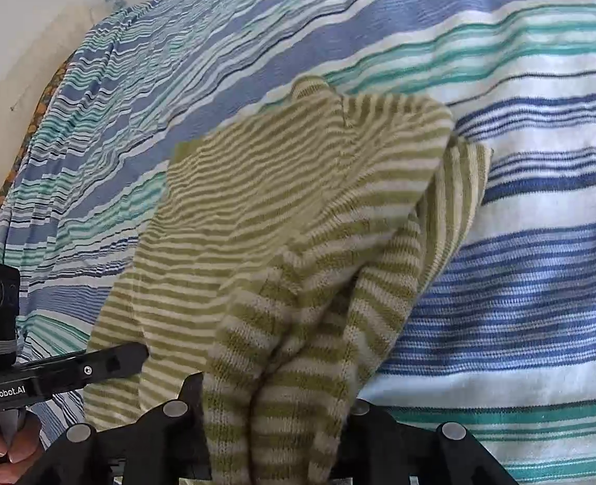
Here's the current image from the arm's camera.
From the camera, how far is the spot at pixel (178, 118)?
34.4 cm or so.

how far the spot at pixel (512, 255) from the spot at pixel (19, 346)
About 94.7 cm apart.

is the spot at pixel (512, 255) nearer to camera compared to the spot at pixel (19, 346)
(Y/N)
Y

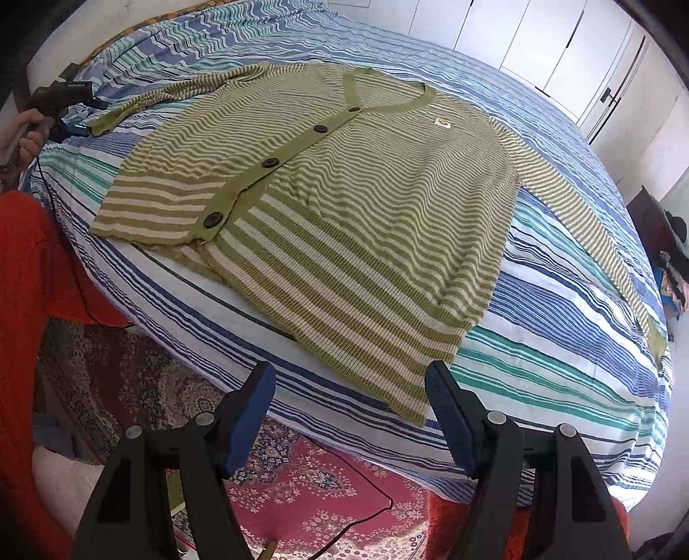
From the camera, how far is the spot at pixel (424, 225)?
19.1 cm or so.

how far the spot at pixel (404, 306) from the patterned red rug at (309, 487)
About 52.8 cm apart.

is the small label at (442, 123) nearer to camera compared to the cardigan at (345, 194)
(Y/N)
N

